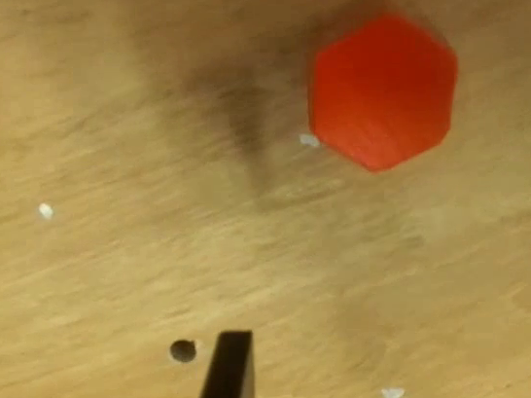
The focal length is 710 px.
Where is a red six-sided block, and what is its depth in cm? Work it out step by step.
Pixel: (386, 90)
Endpoints: (316, 52), (450, 129)
Size in pixels = √((450 - 316)² + (129 - 52)²) = 155 px
Actual size ≈ 3.9 cm
Distance = focal length · actual size / size in pixels = 710 · 3.9 / 155 = 17.9 cm
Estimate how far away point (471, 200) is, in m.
0.22
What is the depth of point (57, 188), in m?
0.22
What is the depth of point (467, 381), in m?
0.26
